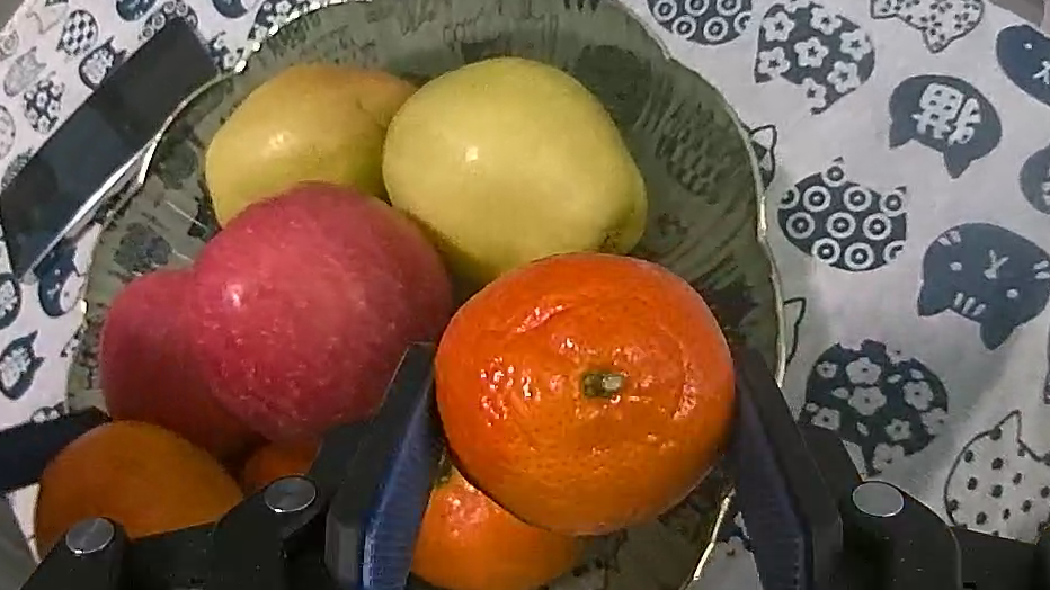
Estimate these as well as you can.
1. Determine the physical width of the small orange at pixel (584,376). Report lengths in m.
Roughly 0.044 m.
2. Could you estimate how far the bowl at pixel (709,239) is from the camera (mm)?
Roughly 182 mm.
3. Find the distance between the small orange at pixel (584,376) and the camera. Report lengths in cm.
Roughly 9.0 cm.
